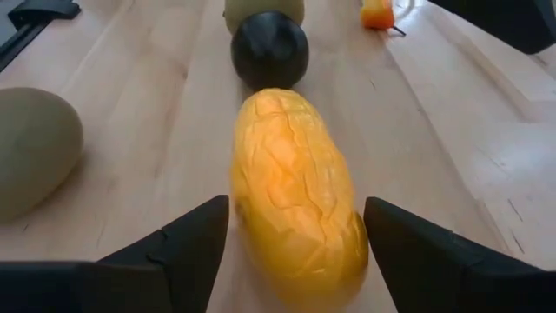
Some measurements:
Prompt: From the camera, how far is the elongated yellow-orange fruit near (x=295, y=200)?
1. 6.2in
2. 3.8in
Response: 2.

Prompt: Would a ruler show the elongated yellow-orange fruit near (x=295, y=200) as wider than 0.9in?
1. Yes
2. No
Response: 1.

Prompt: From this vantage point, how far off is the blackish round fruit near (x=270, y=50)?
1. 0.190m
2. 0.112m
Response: 1.

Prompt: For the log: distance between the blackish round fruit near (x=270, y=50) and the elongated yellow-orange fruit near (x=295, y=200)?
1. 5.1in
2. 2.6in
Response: 1.

